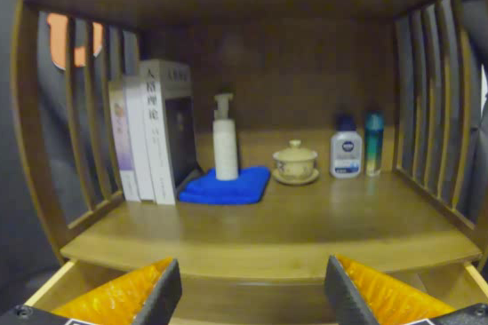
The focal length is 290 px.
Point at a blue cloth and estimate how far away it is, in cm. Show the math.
Pixel: (204, 191)
Opposite edges: (183, 189), (266, 184)
Size in pixels = sqrt((266 - 183)**2 + (189 - 184)**2) = 83 px
True size ~ 14.8 cm
Depth = focal length * true size / size in pixels = 290 * 14.8 / 83 = 51.7 cm
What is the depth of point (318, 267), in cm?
28.2
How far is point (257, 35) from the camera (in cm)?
54.4
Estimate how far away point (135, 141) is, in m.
0.453
